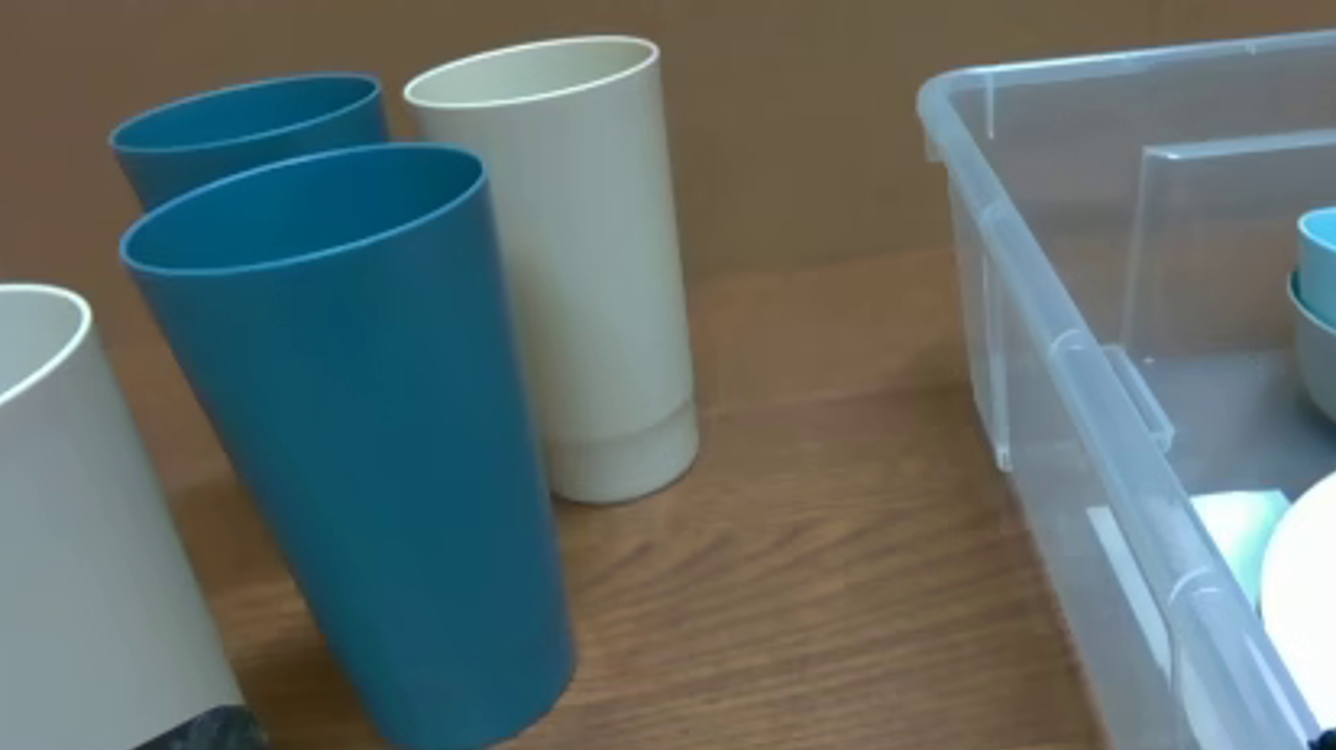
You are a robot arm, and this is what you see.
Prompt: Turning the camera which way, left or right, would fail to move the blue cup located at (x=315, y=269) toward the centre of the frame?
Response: Right.

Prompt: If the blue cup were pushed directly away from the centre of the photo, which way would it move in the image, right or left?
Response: Left.

